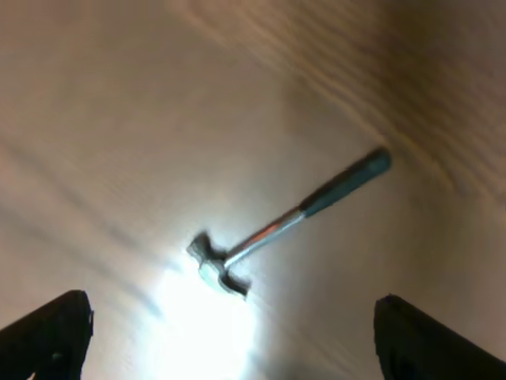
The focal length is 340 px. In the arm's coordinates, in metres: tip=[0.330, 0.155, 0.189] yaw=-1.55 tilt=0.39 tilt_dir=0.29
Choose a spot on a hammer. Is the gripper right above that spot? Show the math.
Hammer: at (285, 228)
Spot straight below the gripper: (258, 210)
Gap right in the image ~ 0.024 m
Gap up in the image ~ -0.014 m
Image right, in the arm's axes = (cos(yaw), sin(yaw)) = (cos(-1.55), sin(-1.55)) = (0.021, -1.000)
Image up, in the arm's axes = (-sin(yaw), cos(yaw)) = (1.000, 0.021)
Move = gap right * image right + gap up * image up = 0.024 * (0.021, -1.000) + (-0.014) * (1.000, 0.021) = (-0.013, -0.024) m
Goal = tip + move = (0.330, 0.155) + (-0.013, -0.024) = (0.317, 0.131) m
Length of the move = sqrt((-0.013)**2 + (-0.024)**2) = 0.027 m
Lined up (within 0.02 m)? 0.027 >= 0.02, so no
